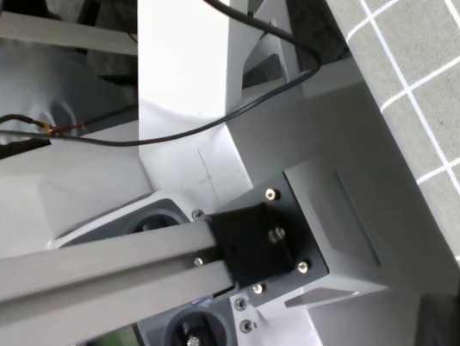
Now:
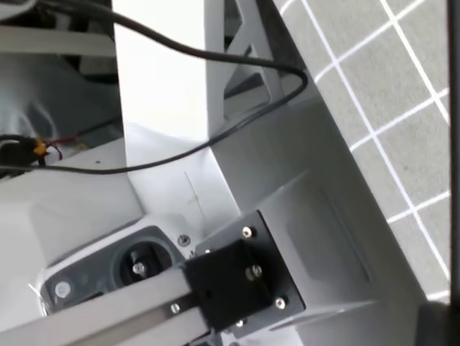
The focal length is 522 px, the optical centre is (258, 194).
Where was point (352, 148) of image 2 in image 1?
[384, 107]
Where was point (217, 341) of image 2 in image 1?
[229, 318]
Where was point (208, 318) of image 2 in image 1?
[232, 273]
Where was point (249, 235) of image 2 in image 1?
[272, 197]
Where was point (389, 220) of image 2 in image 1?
[420, 180]
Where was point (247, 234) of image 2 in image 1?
[271, 196]
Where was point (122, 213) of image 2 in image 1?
[132, 192]
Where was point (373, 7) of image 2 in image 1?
out of view
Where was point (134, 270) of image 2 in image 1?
hidden
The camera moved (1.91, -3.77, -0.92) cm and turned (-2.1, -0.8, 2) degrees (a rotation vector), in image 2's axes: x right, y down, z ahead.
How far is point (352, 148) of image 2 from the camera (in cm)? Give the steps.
Match in image 1: (384, 107)
Lens distortion: small
Without the rotation = (384, 107) rotated by (2.1, 0.8, -2) degrees = (389, 82)
Shift in y = 82 - 148 = -66 px
Pixels from centre = 82 - 194 = -112 px
Depth = (focal length * move down - pixels from centre * move ahead) / shift = (522 * (-3.77) - (-112) * (-0.92)) / (-66) = (-1967.94 - 103.04) / (-66) = -2070.98 / (-66) = 31.4 cm
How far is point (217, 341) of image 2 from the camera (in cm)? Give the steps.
Match in image 1: (229, 318)
Lens distortion: small
Without the rotation = (229, 318) rotated by (2.1, 0.8, -2) degrees = (240, 299)
Shift in y = 299 - 341 = -42 px
Pixels from centre = 299 - 194 = 105 px
Depth = (focal length * move down - pixels from centre * move ahead) / shift = (522 * (-3.77) - 105 * (-0.92)) / (-42) = (-1967.94 - (-96.6)) / (-42) = -1871.34 / (-42) = 44.6 cm
